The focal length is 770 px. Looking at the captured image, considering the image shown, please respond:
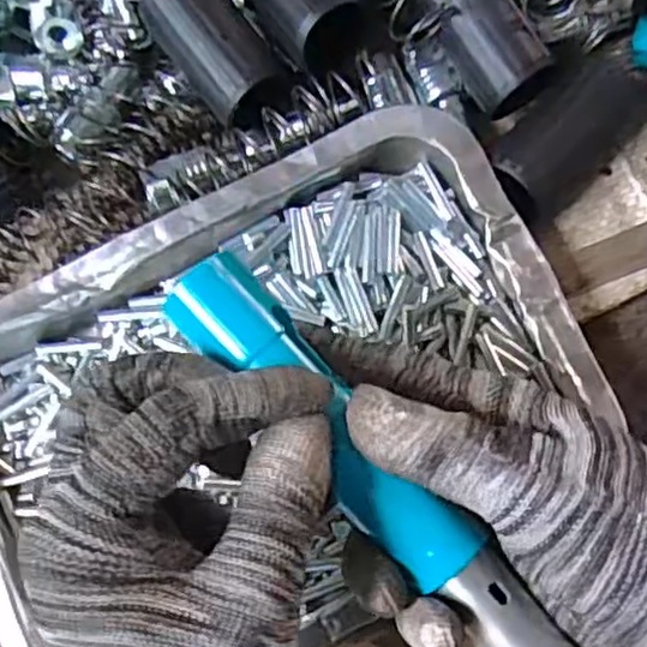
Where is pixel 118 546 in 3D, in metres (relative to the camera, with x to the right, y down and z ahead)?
(-0.052, 0.057, 0.191)

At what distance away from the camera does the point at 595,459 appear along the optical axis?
0.20 meters

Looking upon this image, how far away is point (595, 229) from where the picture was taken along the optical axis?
13.84 inches

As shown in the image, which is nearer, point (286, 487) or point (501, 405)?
point (286, 487)

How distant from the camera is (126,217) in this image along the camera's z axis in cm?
37.0

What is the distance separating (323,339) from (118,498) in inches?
3.56

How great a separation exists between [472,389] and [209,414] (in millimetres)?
82

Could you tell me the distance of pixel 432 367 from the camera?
9.49 inches

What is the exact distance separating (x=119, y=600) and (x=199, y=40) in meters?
0.24

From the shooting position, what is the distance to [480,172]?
332mm

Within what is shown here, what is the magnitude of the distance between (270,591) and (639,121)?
0.925 feet

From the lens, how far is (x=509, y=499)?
19.8cm

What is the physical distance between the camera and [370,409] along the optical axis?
0.710 feet

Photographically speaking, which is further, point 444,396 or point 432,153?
point 432,153

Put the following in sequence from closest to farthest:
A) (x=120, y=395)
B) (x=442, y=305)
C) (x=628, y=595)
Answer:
(x=628, y=595)
(x=120, y=395)
(x=442, y=305)

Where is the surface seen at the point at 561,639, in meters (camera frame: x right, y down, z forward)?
(0.072, 0.096, 0.221)

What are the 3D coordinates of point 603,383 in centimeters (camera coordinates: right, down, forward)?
(11.0, 2.4, 30.0)

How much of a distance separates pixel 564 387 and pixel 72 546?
19.8 centimetres

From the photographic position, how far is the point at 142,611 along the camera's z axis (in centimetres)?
18.6

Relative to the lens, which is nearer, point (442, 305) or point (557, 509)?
point (557, 509)

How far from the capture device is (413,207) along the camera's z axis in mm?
339

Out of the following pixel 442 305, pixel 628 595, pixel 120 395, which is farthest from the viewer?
pixel 442 305

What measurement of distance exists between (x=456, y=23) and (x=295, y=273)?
0.12m
